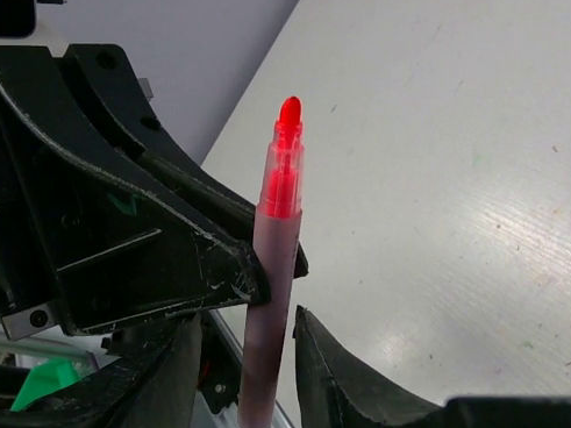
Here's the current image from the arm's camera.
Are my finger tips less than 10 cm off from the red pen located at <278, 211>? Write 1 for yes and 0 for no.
1
